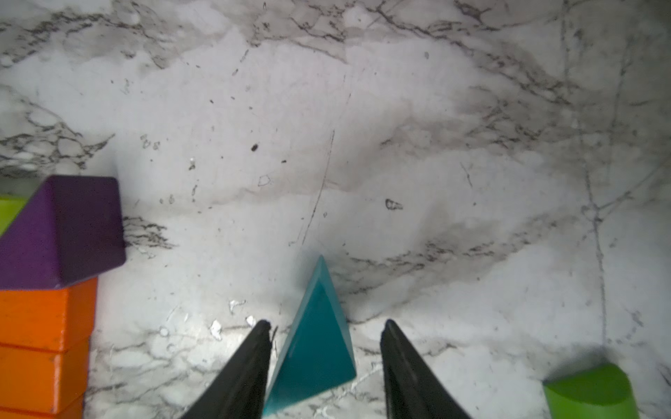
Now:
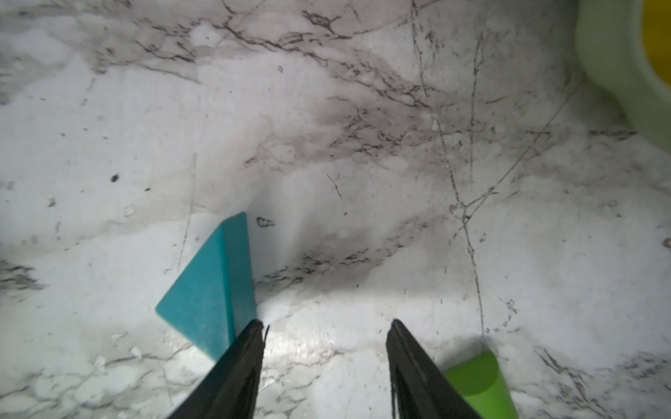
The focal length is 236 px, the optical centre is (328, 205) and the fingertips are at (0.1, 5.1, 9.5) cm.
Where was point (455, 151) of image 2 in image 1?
[593, 151]
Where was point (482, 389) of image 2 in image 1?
[609, 402]
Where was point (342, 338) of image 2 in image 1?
[457, 331]
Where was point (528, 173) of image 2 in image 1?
[667, 181]
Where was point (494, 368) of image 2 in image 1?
[623, 380]
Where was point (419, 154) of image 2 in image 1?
[555, 151]
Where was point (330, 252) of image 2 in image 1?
[455, 242]
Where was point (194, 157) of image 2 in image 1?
[332, 134]
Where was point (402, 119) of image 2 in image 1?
[542, 114]
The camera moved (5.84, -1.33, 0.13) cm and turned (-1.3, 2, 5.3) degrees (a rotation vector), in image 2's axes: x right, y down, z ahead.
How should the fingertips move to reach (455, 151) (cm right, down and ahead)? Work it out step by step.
In image 1: (593, 151)
Lens distortion: small
Without the rotation = (593, 151) rotated by (1.3, -2, -5.3) degrees = (571, 124)
Parallax in x = 571 - 455 = 116 px
Pixels from centre = 571 - 328 = 243 px
Depth = (focal length * move right - pixels from centre * move ahead) / parallax = (236 * 5.84 - 243 * 0.13) / 116 = (1378.24 - 31.59) / 116 = 1346.65 / 116 = 11.6 cm
Right of the camera ≈ 6.3 cm
Down from the camera ≈ -2.5 cm
Offset = (right, down, depth) - fingertips = (6.3, -2.5, 11.6) - (0.1, 5.1, 9.5) = (6.2, -7.6, 2.1) cm
Between the fingers? no
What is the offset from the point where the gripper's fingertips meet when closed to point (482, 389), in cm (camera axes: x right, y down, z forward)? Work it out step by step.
In image 1: (609, 402)
Lens distortion: small
Without the rotation = (609, 402) rotated by (1.3, -2, -5.3) degrees = (601, 361)
Parallax in x = 601 - 482 = 119 px
Pixels from centre = 601 - 328 = 273 px
Depth = (focal length * move right - pixels from centre * move ahead) / parallax = (236 * 5.84 - 273 * 0.13) / 119 = (1378.24 - 35.49) / 119 = 1342.75 / 119 = 11.3 cm
Right of the camera ≈ 7.4 cm
Down from the camera ≈ 8.3 cm
Offset = (right, down, depth) - fingertips = (7.4, 8.3, 11.3) - (0.1, 5.1, 9.5) = (7.3, 3.2, 1.8) cm
Between the fingers? no
